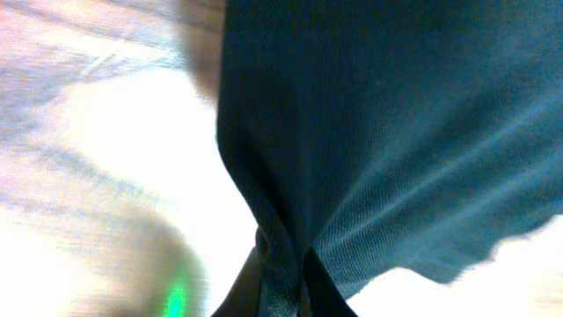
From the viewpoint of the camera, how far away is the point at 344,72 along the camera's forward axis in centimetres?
10.3

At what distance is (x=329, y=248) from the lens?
0.14 meters

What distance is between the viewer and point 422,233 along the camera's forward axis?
145mm

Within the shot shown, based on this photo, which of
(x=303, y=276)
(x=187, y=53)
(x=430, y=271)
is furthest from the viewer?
(x=430, y=271)

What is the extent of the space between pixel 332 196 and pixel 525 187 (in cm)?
9.5

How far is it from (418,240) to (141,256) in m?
0.14

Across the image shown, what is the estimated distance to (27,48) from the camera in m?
0.09

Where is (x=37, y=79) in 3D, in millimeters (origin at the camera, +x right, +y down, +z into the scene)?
(-83, -27, 96)

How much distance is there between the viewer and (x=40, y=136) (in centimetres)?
10.6

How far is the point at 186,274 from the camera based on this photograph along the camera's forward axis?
15.2 cm

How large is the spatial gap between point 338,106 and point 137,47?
2.85 inches

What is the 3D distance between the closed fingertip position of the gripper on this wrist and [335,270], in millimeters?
67

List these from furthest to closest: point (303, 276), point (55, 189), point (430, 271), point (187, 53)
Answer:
point (430, 271)
point (55, 189)
point (187, 53)
point (303, 276)

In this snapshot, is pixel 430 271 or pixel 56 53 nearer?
pixel 56 53

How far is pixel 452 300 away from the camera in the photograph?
0.18 metres

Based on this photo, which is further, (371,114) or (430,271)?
(430,271)

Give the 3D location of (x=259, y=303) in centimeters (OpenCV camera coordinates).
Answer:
(-0.6, 3.4, 6.6)

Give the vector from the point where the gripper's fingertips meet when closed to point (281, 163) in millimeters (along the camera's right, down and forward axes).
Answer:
(0, -32, 17)

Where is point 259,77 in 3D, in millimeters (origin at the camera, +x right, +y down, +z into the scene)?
(-9, -28, 100)

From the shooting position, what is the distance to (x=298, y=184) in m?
0.12

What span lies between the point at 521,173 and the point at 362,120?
83mm

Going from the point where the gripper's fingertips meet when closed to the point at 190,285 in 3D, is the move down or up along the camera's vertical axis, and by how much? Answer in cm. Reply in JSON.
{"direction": "down", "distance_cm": 3.6}

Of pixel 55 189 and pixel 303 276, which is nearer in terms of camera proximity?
pixel 303 276

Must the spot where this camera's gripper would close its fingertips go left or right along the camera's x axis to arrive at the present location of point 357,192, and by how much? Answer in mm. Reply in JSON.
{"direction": "right", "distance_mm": 34}

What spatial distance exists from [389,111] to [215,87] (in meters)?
0.07

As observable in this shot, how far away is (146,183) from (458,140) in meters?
0.13

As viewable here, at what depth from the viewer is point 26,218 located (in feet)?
0.41
